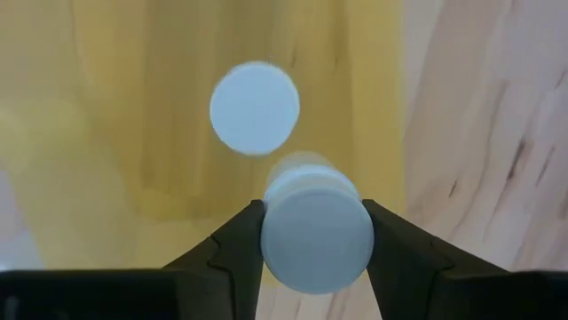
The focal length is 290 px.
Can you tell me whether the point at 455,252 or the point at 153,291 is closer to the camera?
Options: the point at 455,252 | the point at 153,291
the point at 153,291

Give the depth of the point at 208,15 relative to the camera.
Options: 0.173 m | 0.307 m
0.173 m

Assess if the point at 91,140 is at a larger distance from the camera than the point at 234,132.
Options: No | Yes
Yes

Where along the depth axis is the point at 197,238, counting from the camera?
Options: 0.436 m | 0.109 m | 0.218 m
0.218 m

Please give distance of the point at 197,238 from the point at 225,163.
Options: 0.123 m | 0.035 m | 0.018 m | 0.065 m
0.065 m

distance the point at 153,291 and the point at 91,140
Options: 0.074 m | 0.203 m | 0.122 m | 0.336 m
0.203 m

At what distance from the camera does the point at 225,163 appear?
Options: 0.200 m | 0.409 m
0.200 m

